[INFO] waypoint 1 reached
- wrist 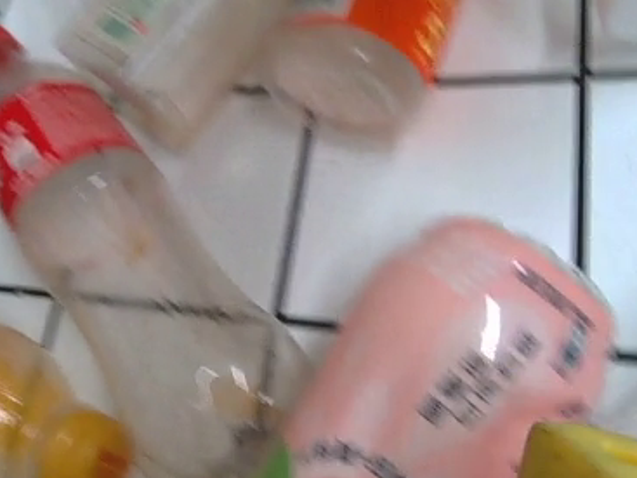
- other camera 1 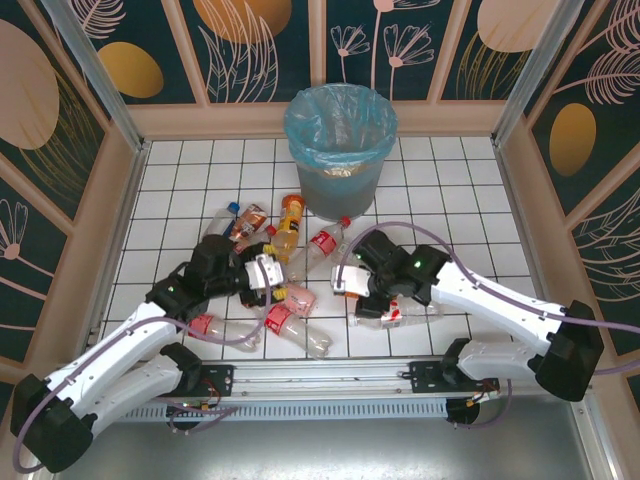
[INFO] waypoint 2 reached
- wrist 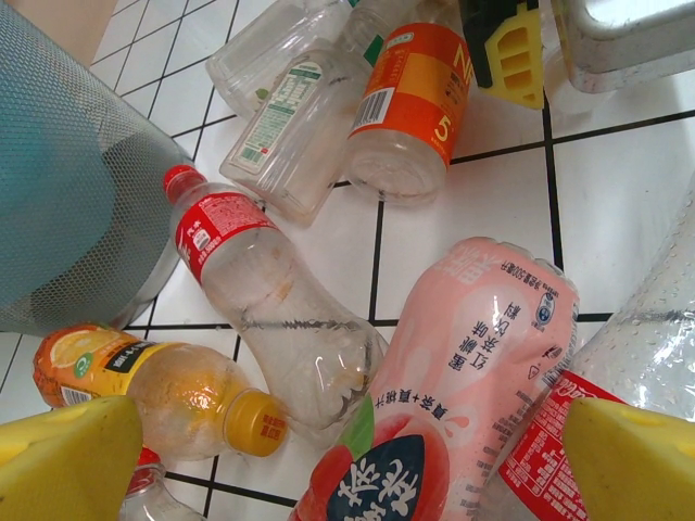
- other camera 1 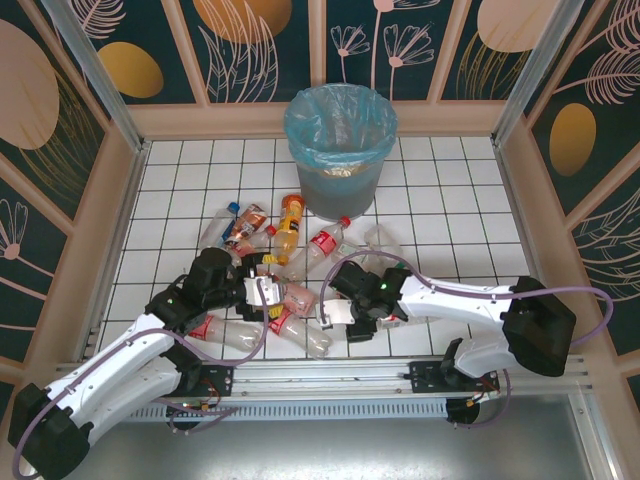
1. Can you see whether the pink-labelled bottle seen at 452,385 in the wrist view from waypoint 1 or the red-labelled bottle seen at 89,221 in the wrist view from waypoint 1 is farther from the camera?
the red-labelled bottle
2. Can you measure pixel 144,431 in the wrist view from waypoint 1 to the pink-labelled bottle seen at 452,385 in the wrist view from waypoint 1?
about 11.0 centimeters
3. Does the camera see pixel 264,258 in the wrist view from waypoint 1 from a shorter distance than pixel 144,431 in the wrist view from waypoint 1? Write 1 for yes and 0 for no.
0
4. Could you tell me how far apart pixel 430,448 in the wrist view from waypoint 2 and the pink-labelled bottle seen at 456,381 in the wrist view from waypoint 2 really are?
about 2.5 centimeters
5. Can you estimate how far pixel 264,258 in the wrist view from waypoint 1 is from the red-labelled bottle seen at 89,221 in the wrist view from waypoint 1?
about 6.8 centimeters
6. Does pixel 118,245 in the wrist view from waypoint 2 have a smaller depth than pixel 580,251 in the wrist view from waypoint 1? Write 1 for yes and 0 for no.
0
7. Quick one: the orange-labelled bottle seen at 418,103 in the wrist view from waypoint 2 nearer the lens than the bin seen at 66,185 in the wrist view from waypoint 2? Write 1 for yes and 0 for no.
1
